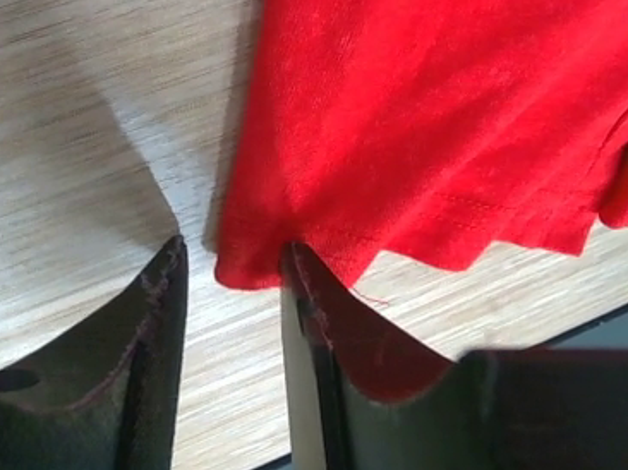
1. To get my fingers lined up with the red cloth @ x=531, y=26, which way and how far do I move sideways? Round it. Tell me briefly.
6 centimeters right, roughly.
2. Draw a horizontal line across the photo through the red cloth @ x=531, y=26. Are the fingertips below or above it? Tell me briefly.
In the photo, the fingertips are below the red cloth @ x=531, y=26.
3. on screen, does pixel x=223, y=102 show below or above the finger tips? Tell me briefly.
In the picture, pixel x=223, y=102 is above the finger tips.
